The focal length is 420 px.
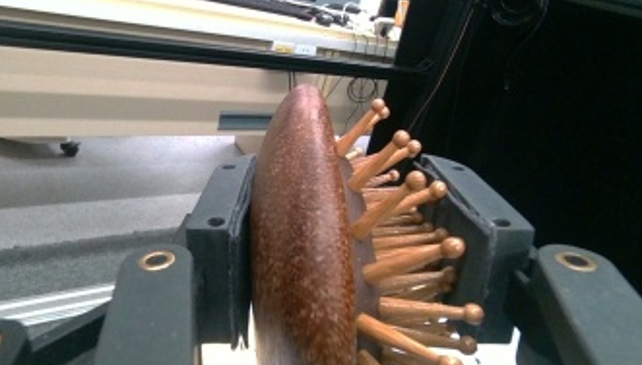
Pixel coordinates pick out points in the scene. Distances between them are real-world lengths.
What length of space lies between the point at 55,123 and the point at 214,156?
33.27 inches

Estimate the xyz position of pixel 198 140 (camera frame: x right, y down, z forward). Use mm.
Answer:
(-607, -207, 2046)

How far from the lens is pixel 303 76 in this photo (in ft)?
4.872

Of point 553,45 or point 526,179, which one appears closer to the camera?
point 553,45

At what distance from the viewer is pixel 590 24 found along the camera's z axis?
1147 mm

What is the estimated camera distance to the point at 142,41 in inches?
33.25

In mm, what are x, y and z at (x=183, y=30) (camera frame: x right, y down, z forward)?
(-387, -427, 1141)

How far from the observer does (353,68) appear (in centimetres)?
119.3

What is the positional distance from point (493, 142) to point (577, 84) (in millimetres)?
309

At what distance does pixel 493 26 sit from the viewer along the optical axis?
4.276ft

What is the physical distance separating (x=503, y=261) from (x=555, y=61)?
1381mm

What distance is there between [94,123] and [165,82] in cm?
24.3

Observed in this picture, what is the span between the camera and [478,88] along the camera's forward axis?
138.4 centimetres

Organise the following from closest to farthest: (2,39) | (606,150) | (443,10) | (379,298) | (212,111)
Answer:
(379,298) < (2,39) < (606,150) < (443,10) < (212,111)

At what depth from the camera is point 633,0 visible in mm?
994

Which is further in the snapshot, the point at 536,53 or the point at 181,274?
the point at 536,53

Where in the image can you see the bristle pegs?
[406,224]

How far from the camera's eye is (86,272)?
3.897 ft
